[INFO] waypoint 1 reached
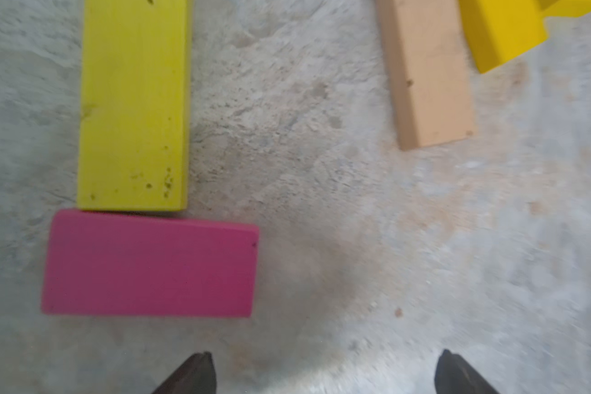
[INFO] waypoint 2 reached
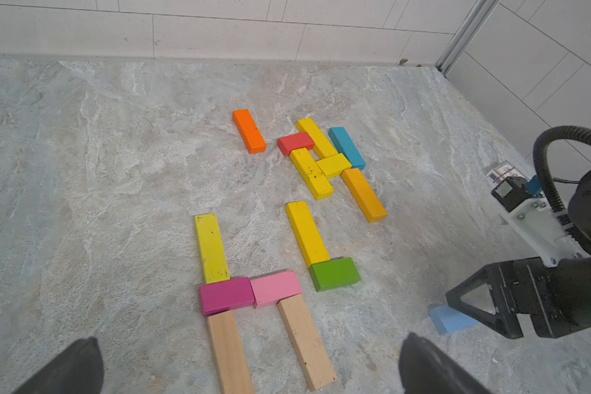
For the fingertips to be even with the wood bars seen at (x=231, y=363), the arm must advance 0.144 m.
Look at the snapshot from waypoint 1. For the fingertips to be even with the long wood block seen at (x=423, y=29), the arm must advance 0.068 m.
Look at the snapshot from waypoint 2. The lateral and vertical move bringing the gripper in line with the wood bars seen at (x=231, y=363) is 0.021 m to the left and 0.226 m down.
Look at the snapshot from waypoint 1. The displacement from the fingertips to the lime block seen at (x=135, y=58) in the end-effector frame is 0.057 m to the left, 0.080 m up and 0.035 m forward.
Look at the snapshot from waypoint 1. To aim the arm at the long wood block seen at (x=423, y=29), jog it 0.037 m to the right and 0.088 m up.
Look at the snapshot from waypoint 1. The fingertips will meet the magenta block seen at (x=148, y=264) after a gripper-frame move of 0.053 m to the left, 0.029 m up and 0.009 m forward.
